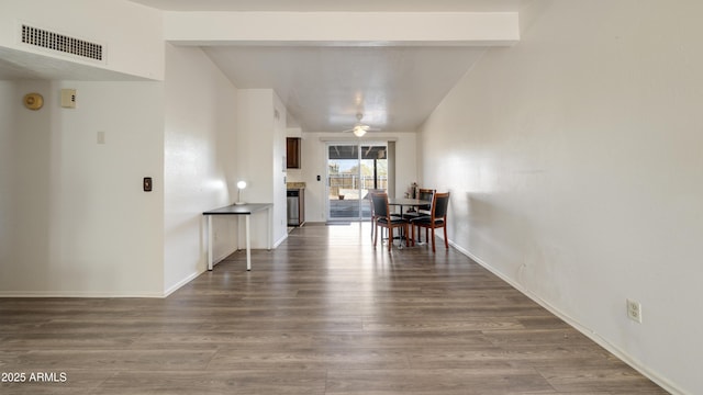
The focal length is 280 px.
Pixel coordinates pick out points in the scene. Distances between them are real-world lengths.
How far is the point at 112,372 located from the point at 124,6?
2.78m

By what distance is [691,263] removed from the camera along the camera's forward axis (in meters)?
1.30

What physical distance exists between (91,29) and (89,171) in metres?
1.16

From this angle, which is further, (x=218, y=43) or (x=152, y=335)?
(x=218, y=43)

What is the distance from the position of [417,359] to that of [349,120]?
17.4 ft

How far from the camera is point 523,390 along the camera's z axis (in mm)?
1415

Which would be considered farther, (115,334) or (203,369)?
(115,334)

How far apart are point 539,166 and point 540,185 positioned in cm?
17

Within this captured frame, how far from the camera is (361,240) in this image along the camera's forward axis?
5.12 meters

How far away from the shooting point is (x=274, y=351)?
1.74 m

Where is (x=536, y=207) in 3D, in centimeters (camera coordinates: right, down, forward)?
(158, 9, 241)

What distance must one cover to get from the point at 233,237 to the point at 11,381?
2.80m

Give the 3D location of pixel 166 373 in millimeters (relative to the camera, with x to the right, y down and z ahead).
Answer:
(-1014, 966, 1547)

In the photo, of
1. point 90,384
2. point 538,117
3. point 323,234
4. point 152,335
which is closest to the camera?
point 90,384

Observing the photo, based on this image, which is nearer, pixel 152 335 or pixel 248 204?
pixel 152 335

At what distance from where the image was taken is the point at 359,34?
2.58 meters

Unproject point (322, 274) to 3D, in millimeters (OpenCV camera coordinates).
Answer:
(-329, 875, 3189)

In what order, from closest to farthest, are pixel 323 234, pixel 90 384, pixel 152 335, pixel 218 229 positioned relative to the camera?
pixel 90 384
pixel 152 335
pixel 218 229
pixel 323 234

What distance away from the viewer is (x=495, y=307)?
2330 mm

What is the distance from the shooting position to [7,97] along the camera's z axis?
96.7 inches

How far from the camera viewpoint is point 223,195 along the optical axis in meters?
3.90

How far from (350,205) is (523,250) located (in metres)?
5.71

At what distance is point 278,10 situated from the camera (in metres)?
2.54
